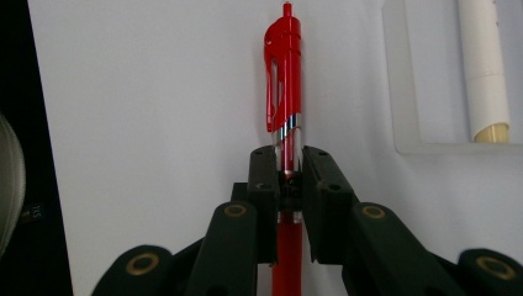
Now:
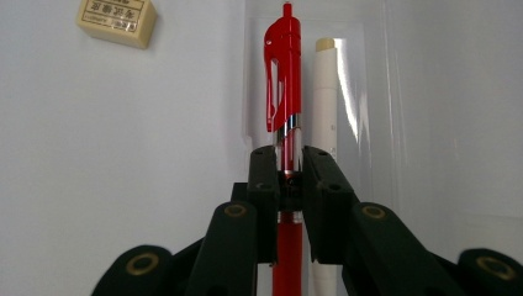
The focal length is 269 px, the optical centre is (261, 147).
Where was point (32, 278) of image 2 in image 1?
[170, 93]
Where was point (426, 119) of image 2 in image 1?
out of view
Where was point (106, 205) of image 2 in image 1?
[240, 25]
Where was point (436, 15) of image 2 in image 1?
out of view
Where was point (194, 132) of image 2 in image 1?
out of view
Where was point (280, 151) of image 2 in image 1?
on the gripper
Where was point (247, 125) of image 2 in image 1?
out of view
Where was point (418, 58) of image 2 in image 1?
out of view
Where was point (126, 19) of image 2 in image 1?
out of view
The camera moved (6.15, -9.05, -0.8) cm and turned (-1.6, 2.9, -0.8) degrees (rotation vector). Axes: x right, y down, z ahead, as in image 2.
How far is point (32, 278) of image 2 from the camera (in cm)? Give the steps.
Same point in image 1: (170, 93)
Lens distortion: small
Corrected for the turn = (170, 93) rotated by (1.6, -2.9, 0.8) degrees = (155, 83)
Shift in y = 83 - 278 = -195 px
Pixels from centre = 83 - 147 = -64 px
Depth = (focal length × move down - pixels from centre × move ahead) / shift = (269 × (-9.05) - (-64) × (-0.8)) / (-195) = (-2434.45 - 51.2) / (-195) = -2485.65 / (-195) = 12.7 cm
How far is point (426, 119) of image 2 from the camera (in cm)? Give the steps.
Same point in image 1: out of view, so can't triangulate
Depth ≈ 14.8 cm
